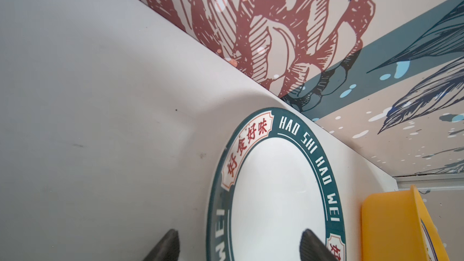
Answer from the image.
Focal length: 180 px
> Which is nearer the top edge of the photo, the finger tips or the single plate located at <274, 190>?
the single plate located at <274, 190>
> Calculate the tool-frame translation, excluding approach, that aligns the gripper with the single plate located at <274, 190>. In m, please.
0.033 m right and 0.021 m down
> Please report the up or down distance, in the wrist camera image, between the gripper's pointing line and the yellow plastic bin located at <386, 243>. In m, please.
0.139 m down
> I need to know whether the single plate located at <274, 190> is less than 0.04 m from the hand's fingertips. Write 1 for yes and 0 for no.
0
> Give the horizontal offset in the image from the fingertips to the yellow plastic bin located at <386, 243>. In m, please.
0.197 m right
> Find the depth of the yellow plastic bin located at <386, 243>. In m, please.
0.238 m
